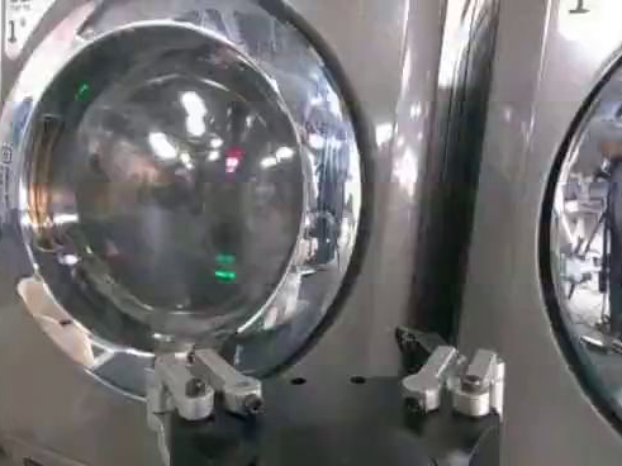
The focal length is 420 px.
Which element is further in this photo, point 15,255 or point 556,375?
point 15,255

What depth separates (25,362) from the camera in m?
0.66

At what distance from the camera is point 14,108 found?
579 mm

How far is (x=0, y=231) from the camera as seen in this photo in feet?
2.01

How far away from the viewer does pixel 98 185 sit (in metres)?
0.61

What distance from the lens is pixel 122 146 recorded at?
0.60 metres

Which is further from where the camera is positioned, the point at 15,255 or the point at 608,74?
the point at 15,255

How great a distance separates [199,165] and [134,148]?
10.3 cm

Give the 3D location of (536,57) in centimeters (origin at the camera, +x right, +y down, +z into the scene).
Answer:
(23.4, -18.2, 44.1)

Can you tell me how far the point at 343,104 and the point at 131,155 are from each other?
0.32m

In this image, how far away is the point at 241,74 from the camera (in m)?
0.54

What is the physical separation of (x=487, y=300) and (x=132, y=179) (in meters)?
0.50

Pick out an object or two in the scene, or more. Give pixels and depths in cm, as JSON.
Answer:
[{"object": "dryer door", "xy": [183, 190], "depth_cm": 59.2}]

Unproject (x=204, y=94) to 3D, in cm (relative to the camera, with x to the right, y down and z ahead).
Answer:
(-14.7, -19.0, 57.4)

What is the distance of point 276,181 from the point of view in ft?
1.81

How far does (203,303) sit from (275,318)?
0.13 m

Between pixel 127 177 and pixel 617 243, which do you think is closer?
pixel 617 243

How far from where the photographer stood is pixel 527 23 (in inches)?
17.65
